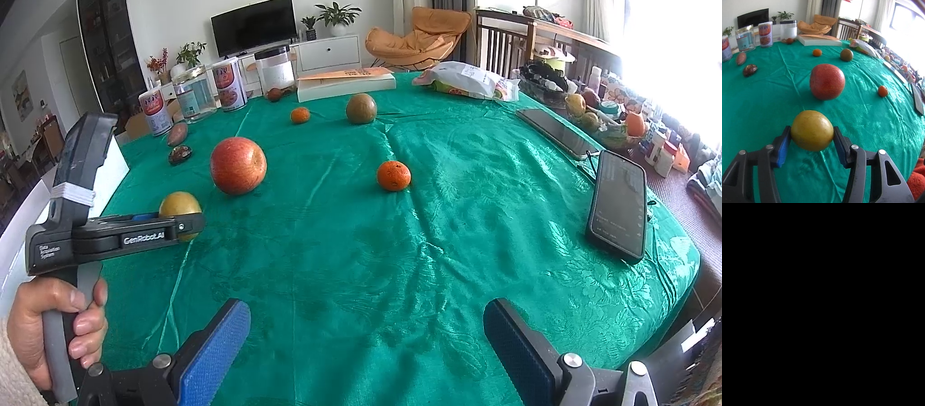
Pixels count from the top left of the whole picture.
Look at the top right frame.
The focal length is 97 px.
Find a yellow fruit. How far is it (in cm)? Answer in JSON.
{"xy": [812, 130], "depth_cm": 9.3}
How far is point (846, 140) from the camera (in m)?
0.088
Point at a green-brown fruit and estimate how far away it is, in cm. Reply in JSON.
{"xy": [846, 54], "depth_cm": 29.1}
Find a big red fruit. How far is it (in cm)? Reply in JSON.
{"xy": [827, 83], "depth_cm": 14.7}
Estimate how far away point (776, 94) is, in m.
0.188
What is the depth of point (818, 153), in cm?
12.7
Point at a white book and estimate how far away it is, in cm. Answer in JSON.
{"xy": [820, 41], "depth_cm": 38.1}
